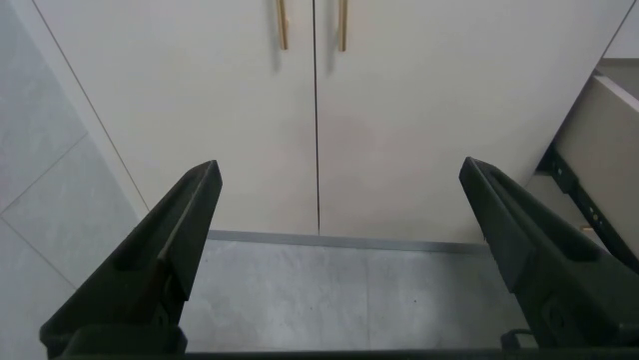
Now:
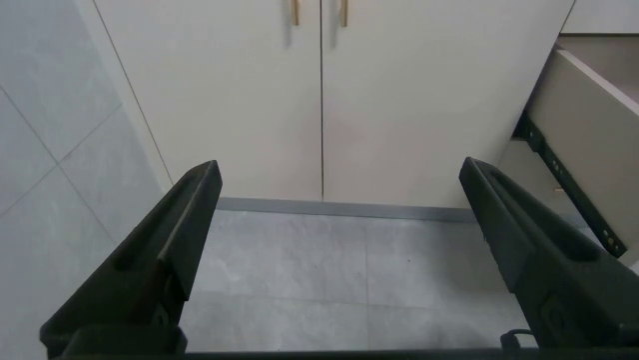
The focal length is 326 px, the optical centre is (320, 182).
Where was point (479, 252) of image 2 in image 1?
[493, 290]
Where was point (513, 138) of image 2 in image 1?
[538, 172]
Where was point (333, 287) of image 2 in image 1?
[331, 333]
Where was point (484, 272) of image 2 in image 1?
[499, 315]
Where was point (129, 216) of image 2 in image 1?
[98, 259]
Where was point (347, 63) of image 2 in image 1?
[346, 91]
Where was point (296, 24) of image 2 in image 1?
[284, 48]
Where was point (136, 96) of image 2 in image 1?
[102, 125]
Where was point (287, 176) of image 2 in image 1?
[278, 210]
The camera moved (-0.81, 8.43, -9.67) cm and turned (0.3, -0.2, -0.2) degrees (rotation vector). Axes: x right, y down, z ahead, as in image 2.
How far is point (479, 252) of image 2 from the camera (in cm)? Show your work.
In image 1: (493, 290)
Lens distortion: small
Corrected for the turn = (493, 290) rotated by (-0.3, 0.2, 0.2) degrees = (494, 293)
Parallax in y = 293 - 252 = 41 px
Pixels from centre = 293 - 182 = 111 px
Depth = (focal length * move down - pixels from centre * move ahead) / parallax = (326 * 8.43 - 111 * (-9.67)) / 41 = (2748.18 - (-1073.37)) / 41 = 3821.55 / 41 = 93.2 cm
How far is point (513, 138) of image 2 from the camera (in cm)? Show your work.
In image 1: (538, 172)
Lens distortion: small
Corrected for the turn = (538, 172) rotated by (-0.3, 0.2, 0.2) degrees = (540, 174)
Parallax in y = 174 - 138 = 36 px
Pixels from centre = 174 - 182 = -8 px
Depth = (focal length * move down - pixels from centre * move ahead) / parallax = (326 * 8.43 - (-8) * (-9.67)) / 36 = (2748.18 - 77.36) / 36 = 2670.82 / 36 = 74.2 cm
